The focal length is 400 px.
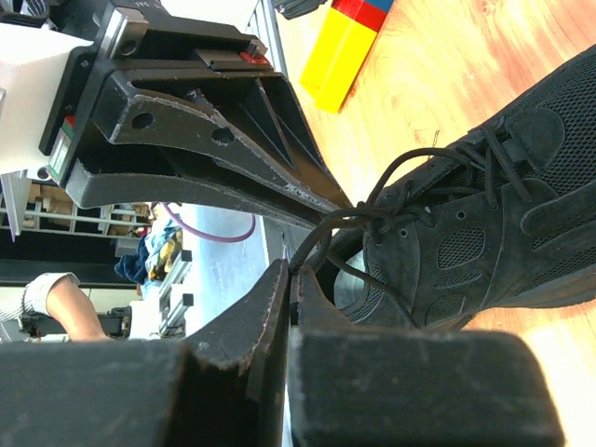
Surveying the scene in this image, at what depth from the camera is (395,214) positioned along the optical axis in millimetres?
216

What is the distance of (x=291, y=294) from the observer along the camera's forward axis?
112 mm

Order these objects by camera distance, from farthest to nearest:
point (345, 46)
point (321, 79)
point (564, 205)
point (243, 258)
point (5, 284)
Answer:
point (5, 284)
point (243, 258)
point (321, 79)
point (345, 46)
point (564, 205)

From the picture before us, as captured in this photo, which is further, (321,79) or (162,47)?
(321,79)

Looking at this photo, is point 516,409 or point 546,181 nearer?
point 516,409

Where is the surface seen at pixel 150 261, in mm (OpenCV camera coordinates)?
(-476, 122, 1303)

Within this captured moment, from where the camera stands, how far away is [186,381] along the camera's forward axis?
0.041m

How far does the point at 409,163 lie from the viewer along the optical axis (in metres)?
0.351

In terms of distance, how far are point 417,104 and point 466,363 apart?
35.3cm

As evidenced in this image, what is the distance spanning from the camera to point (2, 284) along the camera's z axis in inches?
146.68

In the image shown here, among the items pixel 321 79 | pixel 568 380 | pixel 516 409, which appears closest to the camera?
pixel 516 409

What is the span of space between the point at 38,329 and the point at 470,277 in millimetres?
1182

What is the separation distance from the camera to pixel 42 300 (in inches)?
40.32

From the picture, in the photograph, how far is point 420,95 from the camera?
35.0 cm

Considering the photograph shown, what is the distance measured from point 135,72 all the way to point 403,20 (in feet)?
1.065

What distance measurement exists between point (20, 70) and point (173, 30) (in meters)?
0.053

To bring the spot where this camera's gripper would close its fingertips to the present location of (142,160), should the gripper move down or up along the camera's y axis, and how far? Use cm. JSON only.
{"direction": "up", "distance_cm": 4.2}

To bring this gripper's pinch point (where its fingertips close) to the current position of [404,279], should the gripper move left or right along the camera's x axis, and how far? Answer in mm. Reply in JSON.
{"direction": "right", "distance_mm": 62}

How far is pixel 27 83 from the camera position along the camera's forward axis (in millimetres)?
127

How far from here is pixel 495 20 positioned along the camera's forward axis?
0.948 ft

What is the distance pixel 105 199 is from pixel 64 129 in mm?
30

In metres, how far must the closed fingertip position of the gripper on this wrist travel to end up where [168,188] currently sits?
0.066

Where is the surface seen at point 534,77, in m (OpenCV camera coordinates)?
(0.156, -0.097, 0.258)

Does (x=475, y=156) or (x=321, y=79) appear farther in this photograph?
(x=321, y=79)

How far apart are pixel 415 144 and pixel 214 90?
229 mm

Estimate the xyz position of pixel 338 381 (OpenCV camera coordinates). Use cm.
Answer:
(0.3, 1.3, 3.2)

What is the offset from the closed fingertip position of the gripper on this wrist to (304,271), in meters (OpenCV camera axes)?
(0.004, -0.002, -0.020)
